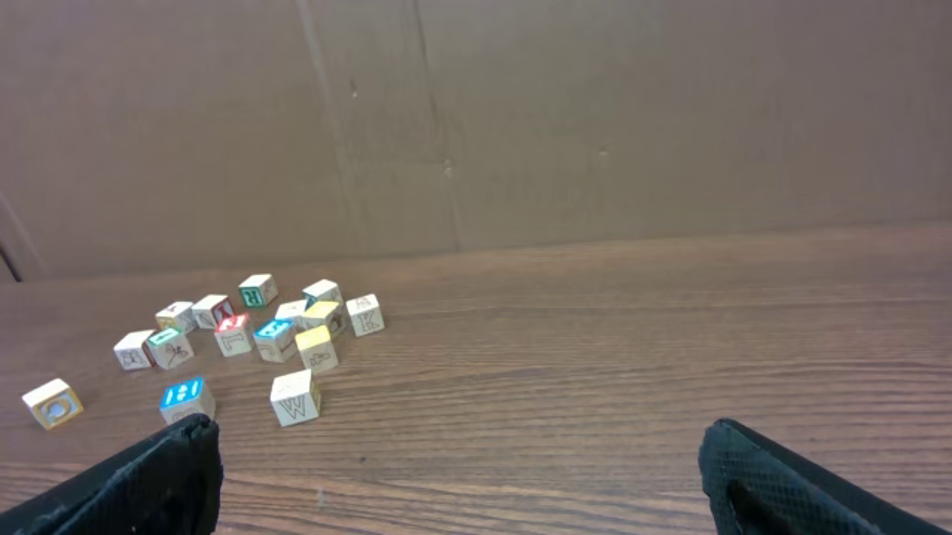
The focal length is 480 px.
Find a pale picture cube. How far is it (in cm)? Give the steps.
Location: (51, 400)
Edge pixels: (42, 386), (65, 421)
Size in the image = √((65 - 42)² + (421 - 386)²) = 42 px
Physical size ≈ 3.8 cm
Depth = focal length × physical size / size in the image = 480 × 3.8 / 42 = 43.4 cm
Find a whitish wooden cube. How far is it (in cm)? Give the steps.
Location: (295, 394)
Edge pixels: (289, 375), (301, 421)
Size in the image = √((301 - 289)² + (421 - 375)²) = 48 px
Physical size ≈ 3.8 cm
Depth = focal length × physical size / size in the image = 480 × 3.8 / 48 = 38.0 cm
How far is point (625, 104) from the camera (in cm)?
54.4
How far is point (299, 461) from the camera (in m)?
0.352
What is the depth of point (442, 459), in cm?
33.4
